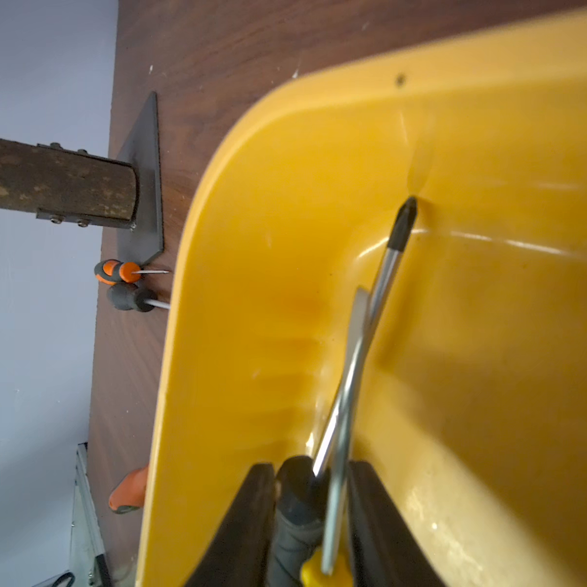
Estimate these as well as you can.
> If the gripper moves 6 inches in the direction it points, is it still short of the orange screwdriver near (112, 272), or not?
Yes
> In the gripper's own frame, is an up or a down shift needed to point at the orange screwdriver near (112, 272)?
Down
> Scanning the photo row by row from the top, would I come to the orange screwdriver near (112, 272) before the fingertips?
Yes
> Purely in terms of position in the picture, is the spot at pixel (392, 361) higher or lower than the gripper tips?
Higher
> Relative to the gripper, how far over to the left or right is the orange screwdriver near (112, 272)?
Left 7.4 inches
